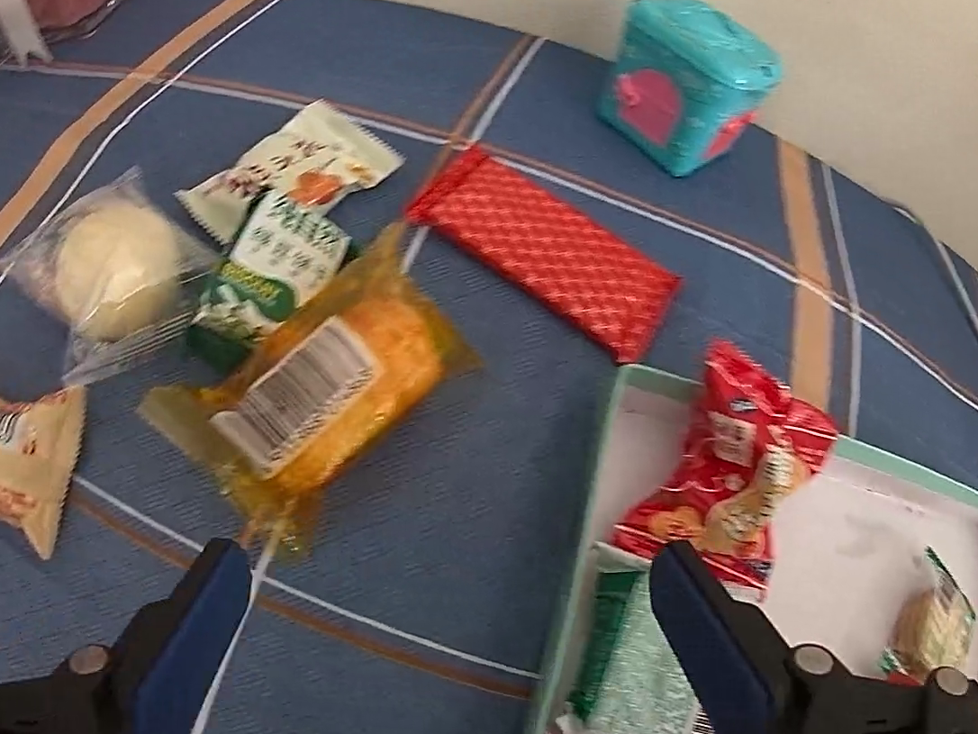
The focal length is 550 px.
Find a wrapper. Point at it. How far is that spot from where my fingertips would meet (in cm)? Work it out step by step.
Where the fingertips would meet: at (445, 541), depth ≈ 13.1 cm
Wrapper: at (346, 368), depth ≈ 16.1 cm
Forward = object depth - fingertip depth = 16.1 - 13.1 = 3.0 cm
Right of the fingertips ≈ -2.9 cm
Down from the fingertips ≈ -4.3 cm
Total distance = √(forward² + right² + down²) = √(3.0² + (-2.9)² + (-4.3)²) = 6.0 cm
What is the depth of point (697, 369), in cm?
22.7
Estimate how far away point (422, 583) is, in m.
0.184
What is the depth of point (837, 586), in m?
0.193
